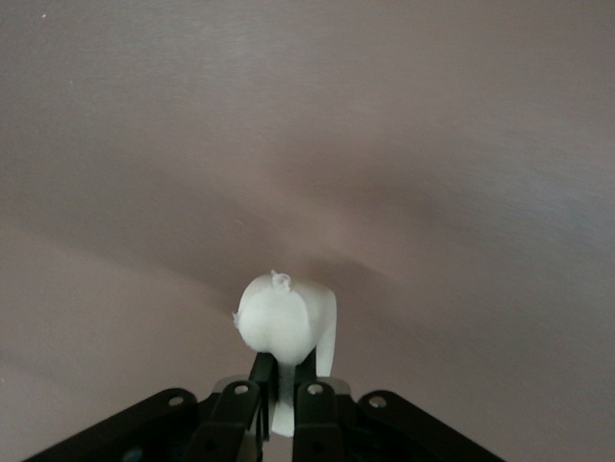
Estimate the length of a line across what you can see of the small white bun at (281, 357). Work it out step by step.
Real size: about 6.5 cm
Opposite edges: (274, 432), (289, 275)
Apparent size = sqrt((289 - 274)^2 + (432 - 275)^2) = 158 px
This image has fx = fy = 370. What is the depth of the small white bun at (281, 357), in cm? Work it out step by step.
Distance from the camera = focal length * real size / apparent size = 370 * 6.5 / 158 = 15.2 cm
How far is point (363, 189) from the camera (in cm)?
18.2
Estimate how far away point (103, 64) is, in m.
0.17
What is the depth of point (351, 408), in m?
0.11
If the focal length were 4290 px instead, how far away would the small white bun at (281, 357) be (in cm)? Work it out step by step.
Distance from the camera = focal length * real size / apparent size = 4290 * 6.5 / 158 = 176.5 cm
